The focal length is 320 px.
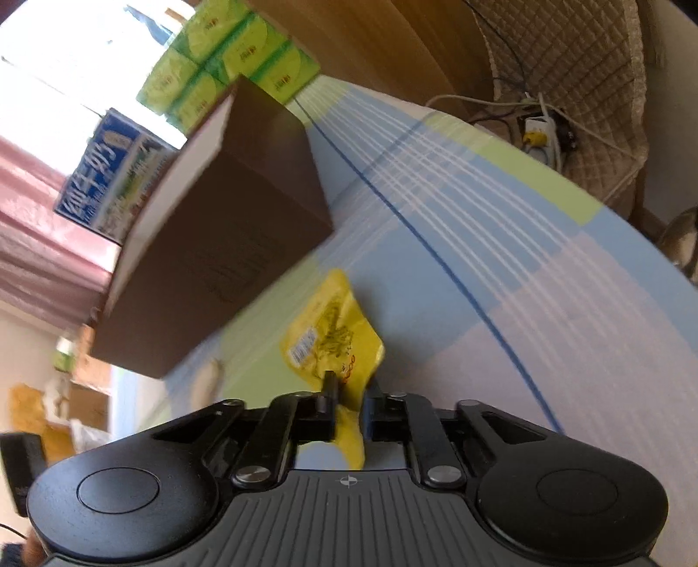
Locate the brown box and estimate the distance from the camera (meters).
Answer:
(227, 271), 0.275 meters

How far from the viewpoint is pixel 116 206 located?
1.596 ft

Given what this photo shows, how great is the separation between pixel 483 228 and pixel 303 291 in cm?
15.4

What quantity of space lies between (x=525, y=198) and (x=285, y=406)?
17.4cm

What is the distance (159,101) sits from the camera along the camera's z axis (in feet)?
1.415

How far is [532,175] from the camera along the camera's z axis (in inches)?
6.68

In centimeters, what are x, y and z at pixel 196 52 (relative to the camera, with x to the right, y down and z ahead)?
(-25.4, -41.6, 38.1)

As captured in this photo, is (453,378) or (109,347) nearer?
(453,378)

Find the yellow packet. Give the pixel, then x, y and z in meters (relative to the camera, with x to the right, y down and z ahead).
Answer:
(332, 340), at (-0.009, 0.021, 0.173)

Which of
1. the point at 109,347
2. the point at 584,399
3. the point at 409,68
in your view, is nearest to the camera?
the point at 584,399

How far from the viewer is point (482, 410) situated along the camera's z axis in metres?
0.082

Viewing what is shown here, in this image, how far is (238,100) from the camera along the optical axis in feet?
0.855

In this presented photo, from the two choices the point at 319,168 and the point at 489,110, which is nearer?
the point at 319,168

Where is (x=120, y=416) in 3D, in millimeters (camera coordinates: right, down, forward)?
(-472, 238, 526)

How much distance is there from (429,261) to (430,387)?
7.9 centimetres

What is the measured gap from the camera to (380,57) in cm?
57.7

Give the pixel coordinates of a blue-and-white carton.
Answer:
(109, 175)

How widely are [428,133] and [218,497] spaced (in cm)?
28.1

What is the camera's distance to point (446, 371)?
166 millimetres

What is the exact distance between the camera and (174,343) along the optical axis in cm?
34.6
